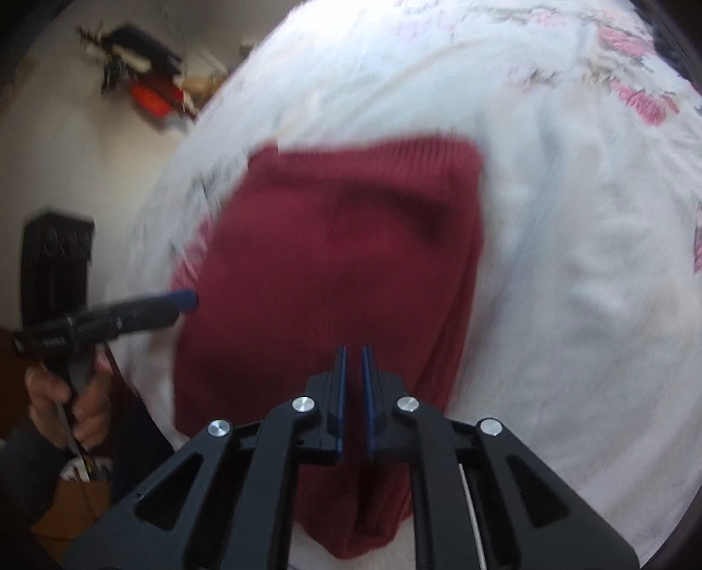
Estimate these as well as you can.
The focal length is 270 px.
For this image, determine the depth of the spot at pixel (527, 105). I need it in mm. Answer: 183 mm
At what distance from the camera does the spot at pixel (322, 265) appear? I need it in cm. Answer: 16.5 cm
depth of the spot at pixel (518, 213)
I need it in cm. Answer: 16.2 cm
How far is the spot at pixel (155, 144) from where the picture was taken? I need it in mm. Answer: 1606 mm
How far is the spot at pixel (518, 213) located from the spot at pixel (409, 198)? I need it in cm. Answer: 8.2 cm
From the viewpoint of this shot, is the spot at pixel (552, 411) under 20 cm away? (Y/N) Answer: Y
